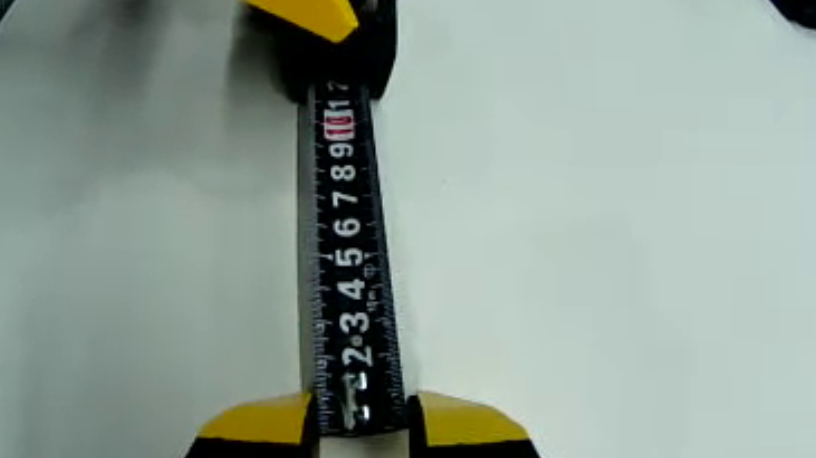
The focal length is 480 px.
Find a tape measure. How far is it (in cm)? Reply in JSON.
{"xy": [358, 385], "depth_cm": 11.6}
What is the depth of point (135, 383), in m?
0.126
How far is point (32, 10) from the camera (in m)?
0.229
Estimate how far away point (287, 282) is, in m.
0.146
